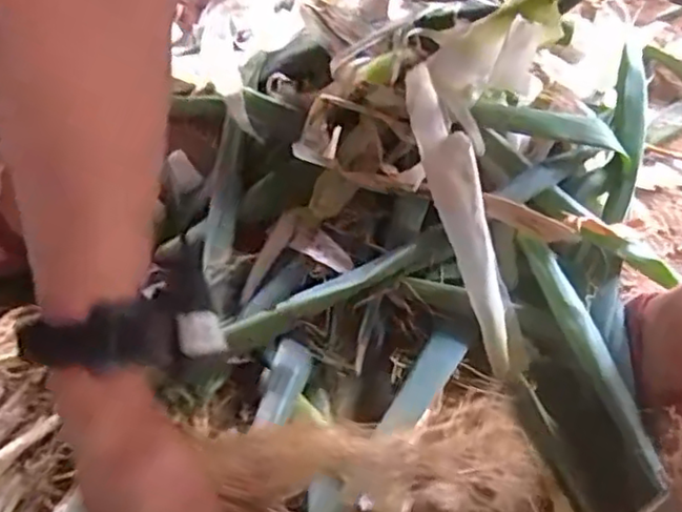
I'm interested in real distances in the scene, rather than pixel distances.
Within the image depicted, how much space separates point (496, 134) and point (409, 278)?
15.5cm

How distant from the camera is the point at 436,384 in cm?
57.0

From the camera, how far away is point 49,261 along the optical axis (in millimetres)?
363

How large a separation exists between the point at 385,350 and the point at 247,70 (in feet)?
0.976

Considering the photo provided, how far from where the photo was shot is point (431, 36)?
574 mm

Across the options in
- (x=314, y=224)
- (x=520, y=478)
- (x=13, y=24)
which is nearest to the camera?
(x=13, y=24)

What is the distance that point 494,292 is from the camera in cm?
57.3

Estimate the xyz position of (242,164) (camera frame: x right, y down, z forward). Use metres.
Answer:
(-0.089, -0.088, 0.674)

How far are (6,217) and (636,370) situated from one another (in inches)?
22.44

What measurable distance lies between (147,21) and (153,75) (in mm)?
27

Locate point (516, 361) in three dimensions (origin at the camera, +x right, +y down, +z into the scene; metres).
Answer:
(0.154, 0.092, 0.580)

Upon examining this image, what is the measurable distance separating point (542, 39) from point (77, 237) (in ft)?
1.314

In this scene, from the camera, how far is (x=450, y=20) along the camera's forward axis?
57.8cm

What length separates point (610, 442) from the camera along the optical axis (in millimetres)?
556

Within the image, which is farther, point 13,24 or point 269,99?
point 269,99

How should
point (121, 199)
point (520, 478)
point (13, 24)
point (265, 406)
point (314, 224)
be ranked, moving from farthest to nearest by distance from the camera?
point (314, 224)
point (265, 406)
point (520, 478)
point (121, 199)
point (13, 24)

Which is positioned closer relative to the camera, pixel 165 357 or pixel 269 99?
pixel 165 357

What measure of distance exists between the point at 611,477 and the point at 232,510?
12.27 inches

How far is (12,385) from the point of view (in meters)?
0.654

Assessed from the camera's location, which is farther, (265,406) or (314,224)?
(314,224)

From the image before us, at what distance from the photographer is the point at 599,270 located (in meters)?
0.579

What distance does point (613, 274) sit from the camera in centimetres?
58.1

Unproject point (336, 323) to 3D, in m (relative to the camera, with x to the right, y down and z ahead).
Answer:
(0.000, 0.060, 0.625)
